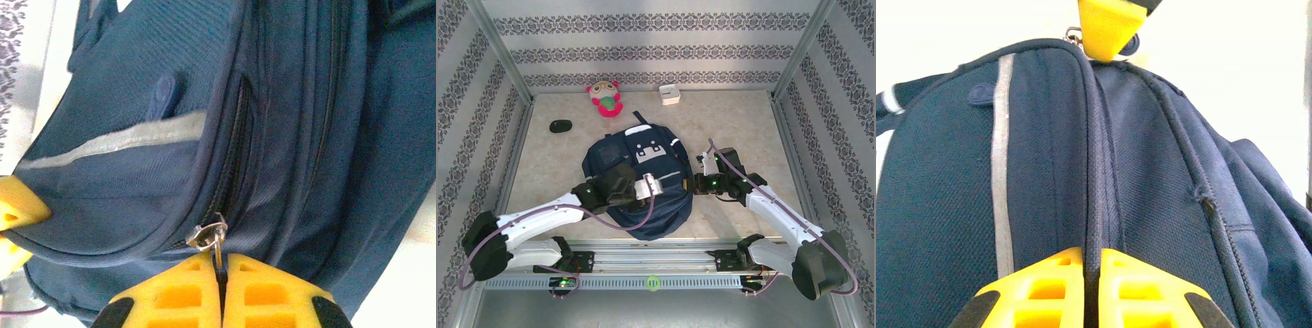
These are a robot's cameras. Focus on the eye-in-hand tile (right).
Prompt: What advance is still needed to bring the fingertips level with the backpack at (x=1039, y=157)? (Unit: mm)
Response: Something like 39 millimeters.

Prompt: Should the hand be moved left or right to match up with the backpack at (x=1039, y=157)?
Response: left

